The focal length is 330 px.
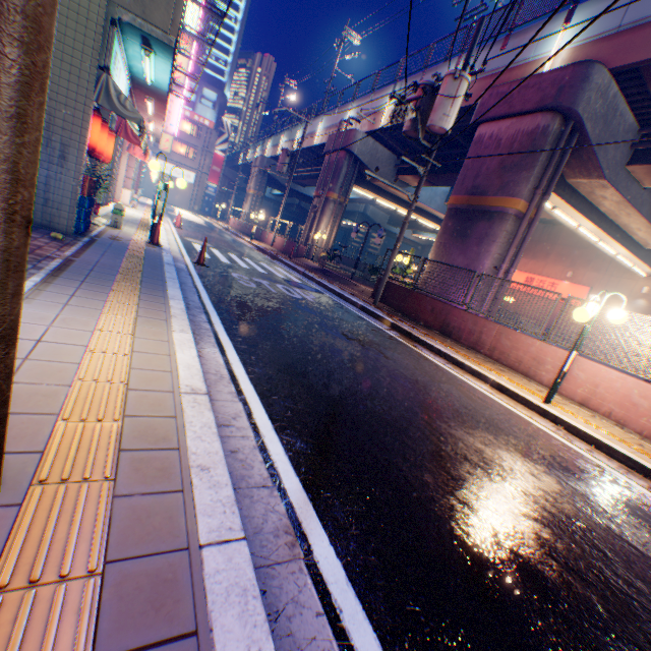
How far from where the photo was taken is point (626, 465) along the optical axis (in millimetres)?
5062

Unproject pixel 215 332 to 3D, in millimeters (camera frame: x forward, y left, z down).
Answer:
(4828, 1637, 98)

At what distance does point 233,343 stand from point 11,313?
3470 mm

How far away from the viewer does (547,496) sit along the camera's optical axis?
3457mm

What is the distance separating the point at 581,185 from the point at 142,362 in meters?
16.6

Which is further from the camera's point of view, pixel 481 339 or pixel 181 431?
pixel 481 339

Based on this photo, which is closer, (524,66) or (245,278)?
(245,278)

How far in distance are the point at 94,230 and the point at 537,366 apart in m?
11.7

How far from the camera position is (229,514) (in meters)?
1.74

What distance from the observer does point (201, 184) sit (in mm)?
48375

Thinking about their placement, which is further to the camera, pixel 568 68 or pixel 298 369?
pixel 568 68

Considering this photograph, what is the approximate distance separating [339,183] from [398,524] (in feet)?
76.2

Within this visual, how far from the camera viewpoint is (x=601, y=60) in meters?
10.3

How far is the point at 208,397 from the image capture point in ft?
8.96

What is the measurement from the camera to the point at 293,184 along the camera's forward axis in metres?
42.3

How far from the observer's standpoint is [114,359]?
2.78 meters

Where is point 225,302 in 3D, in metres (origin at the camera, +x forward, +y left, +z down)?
(6.59, 2.03, -0.46)

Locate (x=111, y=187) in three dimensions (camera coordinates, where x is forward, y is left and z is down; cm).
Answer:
(1402, 922, -593)

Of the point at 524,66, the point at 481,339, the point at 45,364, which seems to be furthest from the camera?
the point at 524,66

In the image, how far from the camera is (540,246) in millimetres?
26969

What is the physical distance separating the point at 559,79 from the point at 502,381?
10.4 metres

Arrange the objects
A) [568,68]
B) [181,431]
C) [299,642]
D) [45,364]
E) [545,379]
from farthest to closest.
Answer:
[568,68]
[545,379]
[45,364]
[181,431]
[299,642]

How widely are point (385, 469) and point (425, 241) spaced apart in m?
56.9
